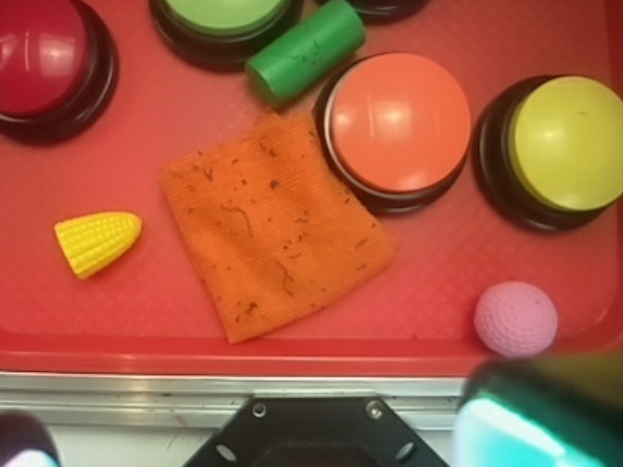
Query: Am I right that the cylinder is wider than 7 centimeters?
[a] No
[b] Yes
Result: a
Query: Work out how long the corn toy is.
[a] 4.3 centimeters
[b] 2.5 centimeters
Result: a
Query: I want to know how far the cylinder is from the camera.
[a] 125.4 centimeters
[b] 57.7 centimeters
[c] 26.6 centimeters
Result: c
Query: In three-dimensional space, how far apart are the cylinder at (308, 49) and the cloth at (272, 223)?
[a] 24.8 centimeters
[b] 9.2 centimeters
[c] 15.1 centimeters
Result: b
Query: Give your best guess for how wide the corn toy is.
[a] 2.7 centimeters
[b] 3.9 centimeters
Result: a
Query: How far away does the yellow button sit from the point where this was shot?
[a] 48.5 centimeters
[b] 26.0 centimeters
[c] 7.5 centimeters
[d] 14.0 centimeters
Result: b
Query: How wide does the cloth measure?
[a] 5.1 centimeters
[b] 2.9 centimeters
[c] 8.8 centimeters
Result: c
Query: So how far is the ball at (516, 319) from the yellow button at (573, 142)?
[a] 5.2 centimeters
[b] 9.5 centimeters
[c] 32.5 centimeters
[d] 17.6 centimeters
Result: b
